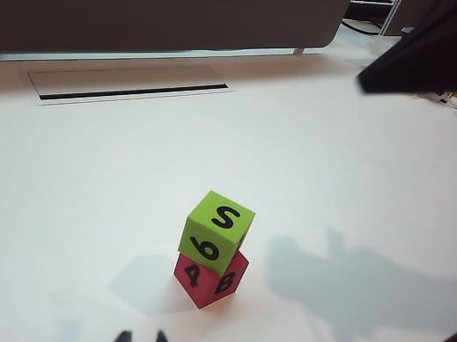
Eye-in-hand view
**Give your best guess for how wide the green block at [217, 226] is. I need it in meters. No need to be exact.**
About 0.05 meters.

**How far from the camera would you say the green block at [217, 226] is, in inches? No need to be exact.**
14 inches or so.

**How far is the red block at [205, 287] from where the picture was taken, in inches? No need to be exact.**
It's about 15 inches away.

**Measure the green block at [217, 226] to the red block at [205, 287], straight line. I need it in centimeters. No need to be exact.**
approx 7 centimeters

